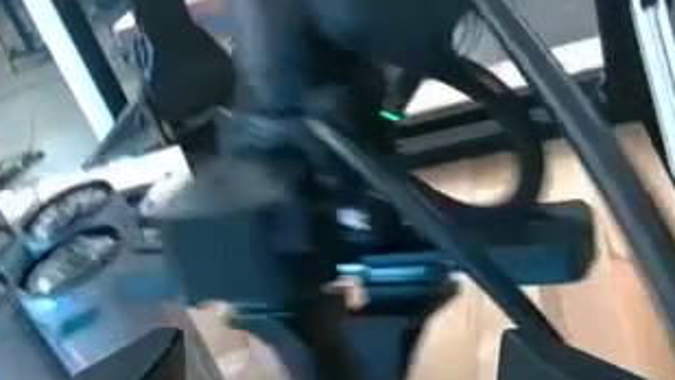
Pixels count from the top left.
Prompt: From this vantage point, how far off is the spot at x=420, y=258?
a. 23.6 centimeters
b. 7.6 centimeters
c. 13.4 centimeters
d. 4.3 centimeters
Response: a.

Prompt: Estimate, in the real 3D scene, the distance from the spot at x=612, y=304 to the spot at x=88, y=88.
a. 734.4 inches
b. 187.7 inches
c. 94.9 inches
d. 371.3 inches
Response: c.

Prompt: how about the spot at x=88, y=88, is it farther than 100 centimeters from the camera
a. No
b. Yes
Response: b.

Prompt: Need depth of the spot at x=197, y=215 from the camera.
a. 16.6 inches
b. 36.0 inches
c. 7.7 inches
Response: c.

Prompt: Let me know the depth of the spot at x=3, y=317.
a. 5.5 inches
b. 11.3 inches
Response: b.

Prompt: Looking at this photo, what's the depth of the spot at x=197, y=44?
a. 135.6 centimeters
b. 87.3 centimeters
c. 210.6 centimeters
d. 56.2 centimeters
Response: d.

